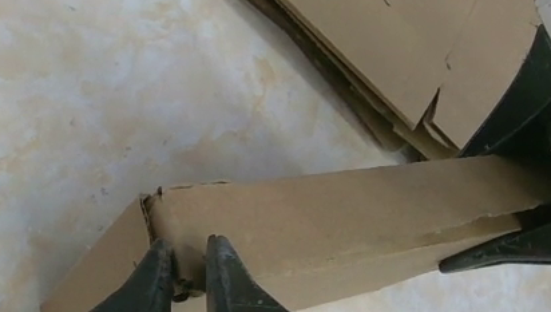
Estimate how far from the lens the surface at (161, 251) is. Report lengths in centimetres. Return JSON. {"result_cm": 13}
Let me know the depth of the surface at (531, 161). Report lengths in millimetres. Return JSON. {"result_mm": 249}
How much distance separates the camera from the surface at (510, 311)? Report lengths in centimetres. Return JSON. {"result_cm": 43}
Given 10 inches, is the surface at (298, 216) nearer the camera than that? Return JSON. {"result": true}
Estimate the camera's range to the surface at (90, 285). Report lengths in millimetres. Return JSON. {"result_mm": 196}
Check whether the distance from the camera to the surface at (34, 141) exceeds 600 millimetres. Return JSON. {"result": false}
